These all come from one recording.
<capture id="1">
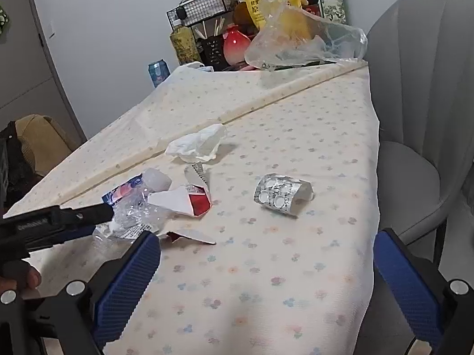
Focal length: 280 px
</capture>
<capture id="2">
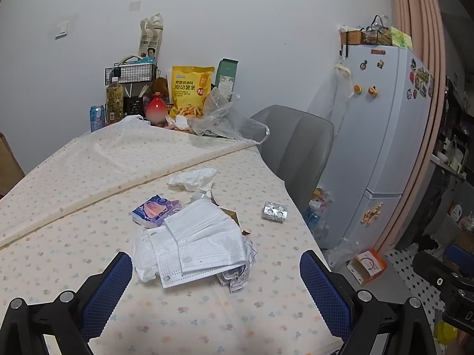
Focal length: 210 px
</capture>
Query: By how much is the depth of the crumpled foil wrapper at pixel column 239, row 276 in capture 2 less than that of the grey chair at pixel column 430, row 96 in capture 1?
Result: 41.8 cm.
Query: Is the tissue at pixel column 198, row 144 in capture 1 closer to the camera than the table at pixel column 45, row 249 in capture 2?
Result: Nope.
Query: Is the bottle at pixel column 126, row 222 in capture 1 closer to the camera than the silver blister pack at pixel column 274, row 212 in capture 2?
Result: Yep.
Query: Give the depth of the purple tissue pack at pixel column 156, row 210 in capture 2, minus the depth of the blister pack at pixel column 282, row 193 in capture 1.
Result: 9.5 cm.
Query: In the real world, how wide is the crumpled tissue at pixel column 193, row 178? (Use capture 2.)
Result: 4.3 cm.
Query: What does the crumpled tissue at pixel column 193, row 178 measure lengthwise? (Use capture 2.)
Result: 9.1 cm.
